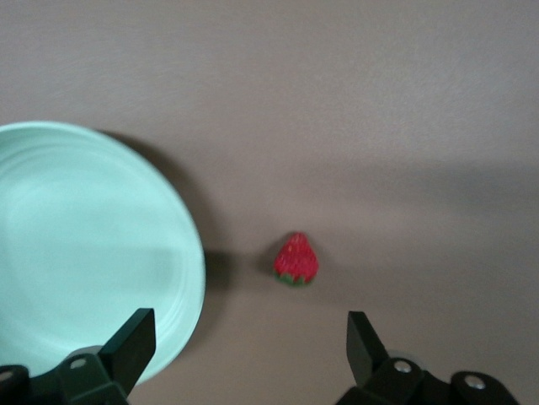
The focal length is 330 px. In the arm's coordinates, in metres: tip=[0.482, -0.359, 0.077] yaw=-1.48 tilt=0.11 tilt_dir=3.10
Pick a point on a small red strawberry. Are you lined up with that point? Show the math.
Small red strawberry: pixel (296, 261)
Spot straight below the gripper: (260, 267)
Gap right in the image ≈ 0.026 m
Gap up in the image ≈ 0.012 m
Image right, in the arm's axes = (cos(yaw), sin(yaw)) = (cos(-1.48), sin(-1.48)) = (0.091, -0.996)
Image up, in the arm's axes = (-sin(yaw), cos(yaw)) = (0.996, 0.091)
Move = gap right × image right + gap up × image up = 0.026 × (0.091, -0.996) + 0.012 × (0.996, 0.091) = (0.014, -0.025) m
New position = tip + move = (0.482, -0.359) + (0.014, -0.025) = (0.496, -0.384) m
Length of the move = √(0.014² + (-0.025)²) = 0.029 m
Lined up (within 0.02 m)? 0.029 ≥ 0.02, so no
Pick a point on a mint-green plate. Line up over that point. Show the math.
Mint-green plate: pixel (99, 240)
Spot straight below the gripper: (260, 267)
Gap right in the image ≈ -0.117 m
Gap up in the image ≈ 0.024 m
Image right, in the arm's axes = (cos(yaw), sin(yaw)) = (cos(-1.48), sin(-1.48)) = (0.091, -0.996)
Image up, in the arm's axes = (-sin(yaw), cos(yaw)) = (0.996, 0.091)
Move = gap right × image right + gap up × image up = -0.117 × (0.091, -0.996) + 0.024 × (0.996, 0.091) = (0.013, 0.119) m
New position = tip + move = (0.482, -0.359) + (0.013, 0.119) = (0.495, -0.240) m
Length of the move = √(0.013² + 0.119²) = 0.120 m
Lined up to begin with (within 0.02 m)? 0.120 ≥ 0.02, so no
